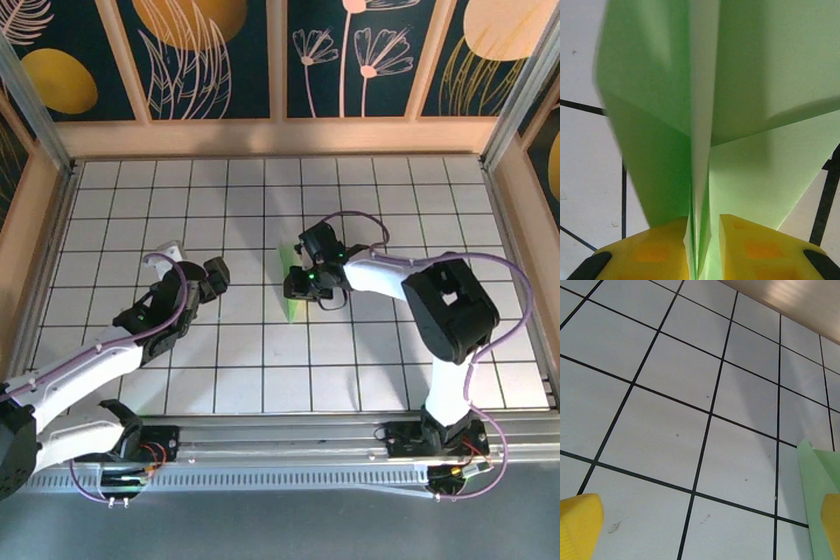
is the surface at column 719, row 478 closer than 10 cm to the camera
Answer:
no
What's nearer the camera in this picture, the surface at column 597, row 501 or the surface at column 683, row 321? Answer in a sentence.
Answer:
Comparing the surface at column 597, row 501 with the surface at column 683, row 321, the nearer to the camera is the surface at column 597, row 501.
What's the depth to the surface at column 647, row 427 in centimeters? A rough figure will do. Answer in a sentence.
Answer:
Seen from the camera, the surface at column 647, row 427 lies at a depth of 25 cm.
